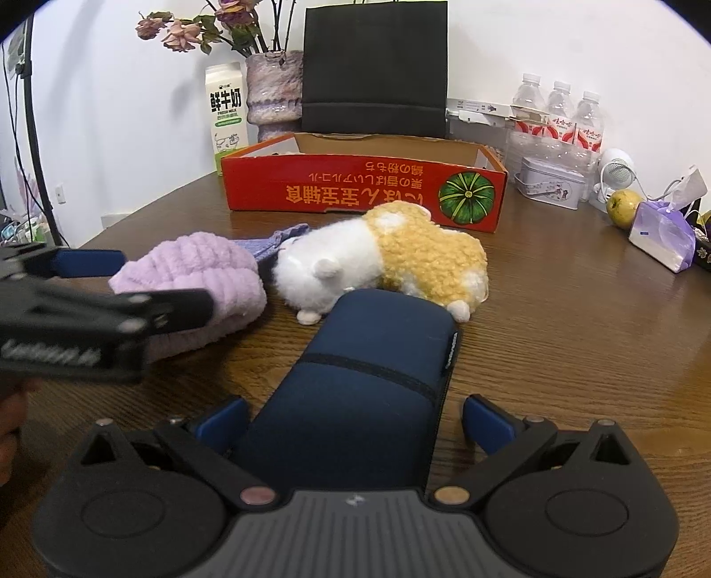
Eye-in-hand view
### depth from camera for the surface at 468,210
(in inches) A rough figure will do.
12 inches.

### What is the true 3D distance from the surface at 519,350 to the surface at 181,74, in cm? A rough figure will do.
Looks like 94 centimeters.

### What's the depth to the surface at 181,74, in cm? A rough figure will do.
Somewhere near 58 centimeters.

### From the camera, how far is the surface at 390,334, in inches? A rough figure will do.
Depth: 6 inches.

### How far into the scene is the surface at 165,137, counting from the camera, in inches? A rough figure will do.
The depth is 28 inches.

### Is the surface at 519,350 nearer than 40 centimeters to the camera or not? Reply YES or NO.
YES

